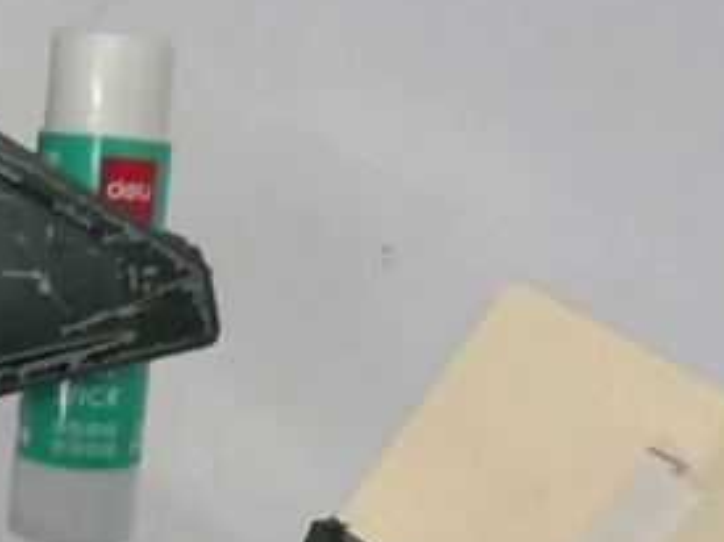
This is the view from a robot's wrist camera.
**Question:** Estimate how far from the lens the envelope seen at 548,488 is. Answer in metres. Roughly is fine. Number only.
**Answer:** 0.50

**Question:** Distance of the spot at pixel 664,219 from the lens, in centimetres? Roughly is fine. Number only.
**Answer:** 57

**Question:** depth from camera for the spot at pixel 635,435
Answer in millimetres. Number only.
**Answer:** 517

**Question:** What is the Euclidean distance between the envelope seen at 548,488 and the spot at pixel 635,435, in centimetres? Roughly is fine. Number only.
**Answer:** 4

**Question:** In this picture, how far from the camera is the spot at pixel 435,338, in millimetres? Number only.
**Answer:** 540

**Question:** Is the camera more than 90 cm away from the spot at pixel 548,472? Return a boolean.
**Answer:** false

